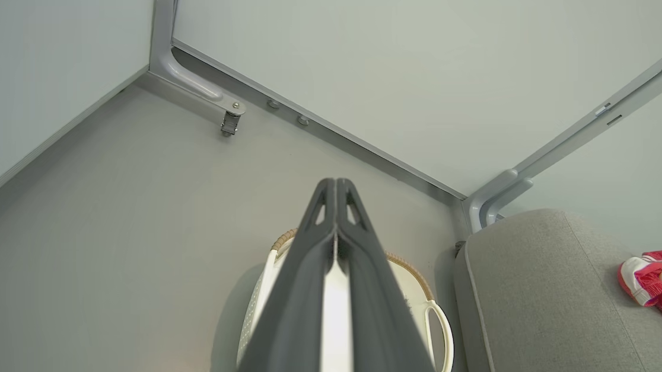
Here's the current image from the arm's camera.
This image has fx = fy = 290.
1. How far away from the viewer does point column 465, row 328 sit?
approx. 61.6 cm
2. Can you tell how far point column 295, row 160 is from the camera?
approx. 73.6 cm
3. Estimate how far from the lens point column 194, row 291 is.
approx. 46.0 cm
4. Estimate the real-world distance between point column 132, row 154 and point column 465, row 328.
approx. 75.5 cm
